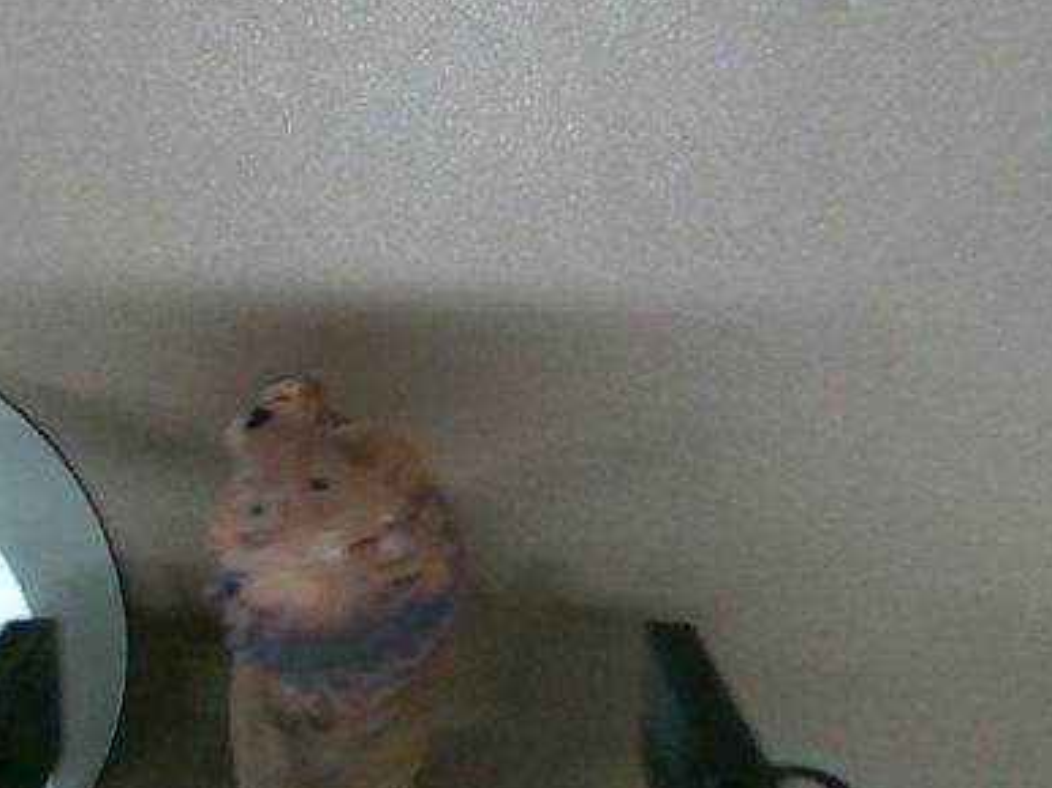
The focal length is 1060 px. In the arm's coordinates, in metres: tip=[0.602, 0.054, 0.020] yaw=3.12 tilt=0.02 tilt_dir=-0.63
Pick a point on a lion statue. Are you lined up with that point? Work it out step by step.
Lion statue: pixel (327, 607)
Going straight down, the gripper lands at: (352, 651)
Gap right in the image ≈ 0.001 m
Gap up in the image ≈ 0.025 m
Image right, in the arm's axes = (cos(yaw), sin(yaw)) = (cos(3.12), sin(3.12)) = (-1.000, 0.022)
Image up, in the arm's axes = (-sin(yaw), cos(yaw)) = (-0.022, -1.000)
Move = gap right × image right + gap up × image up = 0.001 × (-1.000, 0.022) + 0.025 × (-0.022, -1.000) = (-0.002, -0.025) m
Goal = tip + move = (0.602, 0.054) + (-0.002, -0.025) = (0.600, 0.029) m
Length of the move = √((-0.002)² + (-0.025)²) = 0.025 m
Lined up (within 0.02 m)? 0.025 ≥ 0.02, so no
